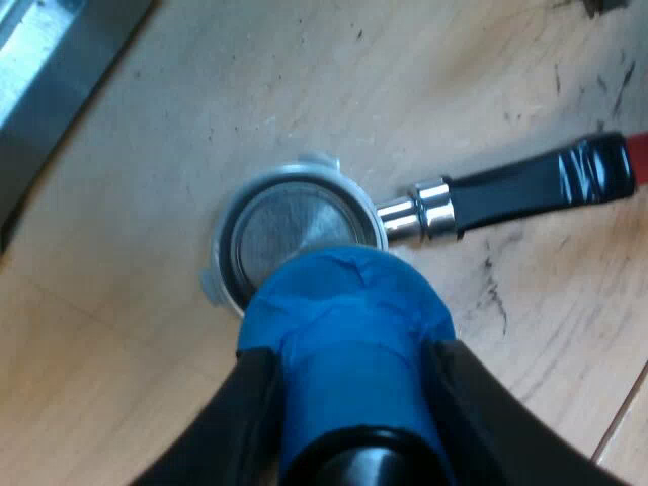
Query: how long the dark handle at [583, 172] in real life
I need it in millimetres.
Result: 65 mm
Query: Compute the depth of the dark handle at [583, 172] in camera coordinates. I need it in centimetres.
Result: 22.6 cm
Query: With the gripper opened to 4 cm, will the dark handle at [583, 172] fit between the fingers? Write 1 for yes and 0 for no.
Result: 1
